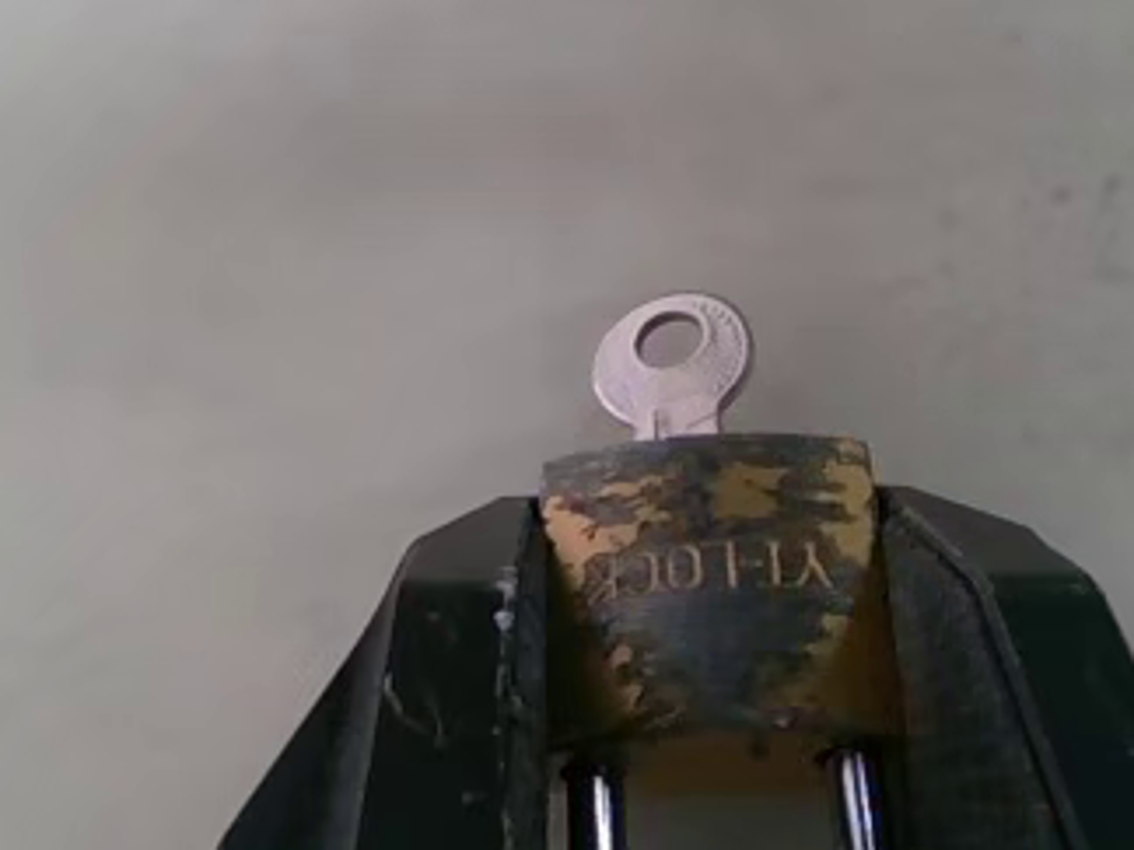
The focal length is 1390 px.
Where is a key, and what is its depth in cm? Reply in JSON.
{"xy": [666, 355], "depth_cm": 10.9}
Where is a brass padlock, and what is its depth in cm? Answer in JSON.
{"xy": [715, 582], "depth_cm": 8.7}
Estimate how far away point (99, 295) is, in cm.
11.9
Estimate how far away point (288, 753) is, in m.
0.07
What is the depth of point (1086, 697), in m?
0.07
